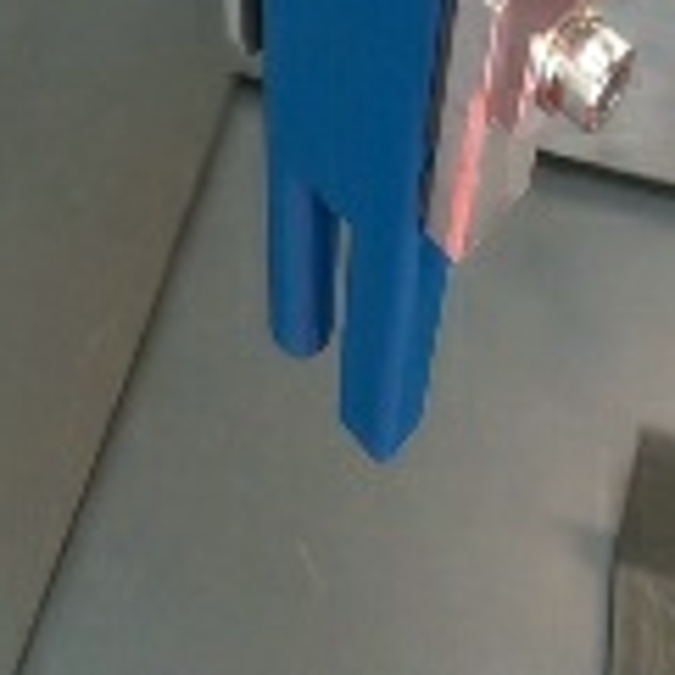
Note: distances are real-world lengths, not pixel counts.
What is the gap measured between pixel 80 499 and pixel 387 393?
21.3 centimetres

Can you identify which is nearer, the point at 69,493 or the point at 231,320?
the point at 69,493

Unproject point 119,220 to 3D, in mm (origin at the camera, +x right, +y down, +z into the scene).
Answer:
(-94, -38, 376)

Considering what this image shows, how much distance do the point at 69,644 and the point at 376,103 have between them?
0.25m

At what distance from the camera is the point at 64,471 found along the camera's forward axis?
1.119 feet

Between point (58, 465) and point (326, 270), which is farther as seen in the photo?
point (58, 465)

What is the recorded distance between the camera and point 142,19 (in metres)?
0.40

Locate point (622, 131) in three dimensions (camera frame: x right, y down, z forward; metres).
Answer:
(0.134, -0.073, 0.413)

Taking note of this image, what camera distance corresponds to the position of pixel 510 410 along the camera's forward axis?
0.37 metres

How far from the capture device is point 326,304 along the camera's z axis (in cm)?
18.9

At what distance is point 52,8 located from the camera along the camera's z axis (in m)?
0.36

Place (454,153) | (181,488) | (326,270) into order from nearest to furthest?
(454,153) → (326,270) → (181,488)

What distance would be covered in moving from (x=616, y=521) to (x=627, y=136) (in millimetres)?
142

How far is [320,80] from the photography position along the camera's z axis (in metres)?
0.14

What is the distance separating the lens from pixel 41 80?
0.35 meters

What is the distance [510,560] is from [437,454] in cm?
4.3

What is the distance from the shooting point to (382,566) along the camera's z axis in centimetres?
34.4

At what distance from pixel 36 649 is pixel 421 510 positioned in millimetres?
153

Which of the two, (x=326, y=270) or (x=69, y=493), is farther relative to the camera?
(x=69, y=493)

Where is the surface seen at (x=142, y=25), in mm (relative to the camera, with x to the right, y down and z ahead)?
(-91, -109, 399)

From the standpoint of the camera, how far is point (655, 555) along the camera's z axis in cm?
33.5

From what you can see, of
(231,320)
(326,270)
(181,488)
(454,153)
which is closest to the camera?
(454,153)

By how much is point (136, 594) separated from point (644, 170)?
0.27 meters
